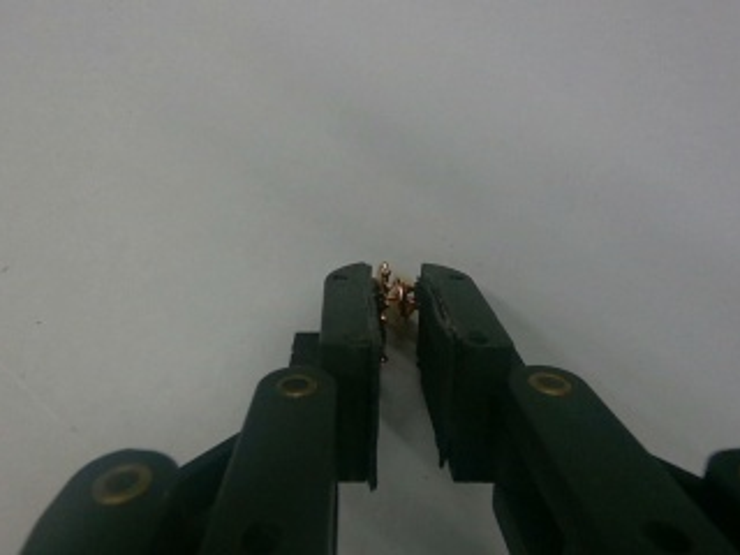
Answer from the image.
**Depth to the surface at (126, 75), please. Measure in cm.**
13.2 centimeters

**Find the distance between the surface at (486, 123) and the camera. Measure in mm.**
128 millimeters

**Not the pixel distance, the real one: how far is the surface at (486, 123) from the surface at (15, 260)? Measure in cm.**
12.0 centimeters

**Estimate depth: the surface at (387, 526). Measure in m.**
0.102 meters

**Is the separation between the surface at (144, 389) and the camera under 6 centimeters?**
No

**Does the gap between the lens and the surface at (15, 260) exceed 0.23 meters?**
No

